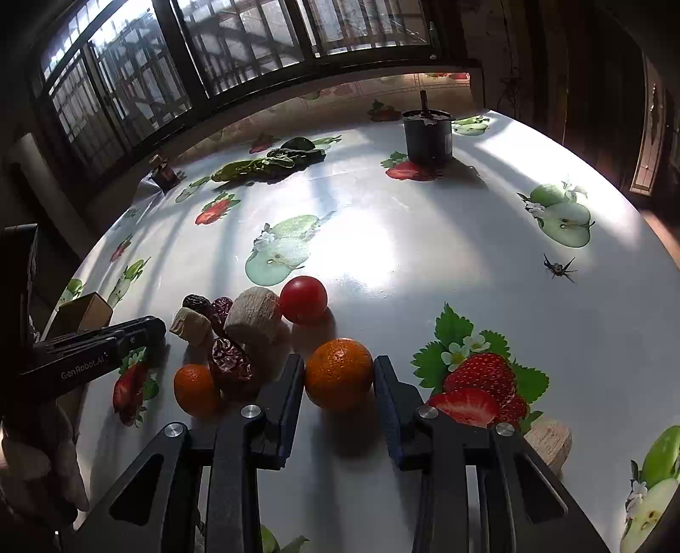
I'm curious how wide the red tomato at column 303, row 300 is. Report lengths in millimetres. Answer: 29mm
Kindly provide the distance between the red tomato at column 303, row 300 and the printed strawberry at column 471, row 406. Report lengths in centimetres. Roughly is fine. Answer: 11cm
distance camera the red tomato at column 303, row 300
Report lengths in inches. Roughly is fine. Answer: 6in
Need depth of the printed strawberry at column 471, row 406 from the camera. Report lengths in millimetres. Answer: 110mm
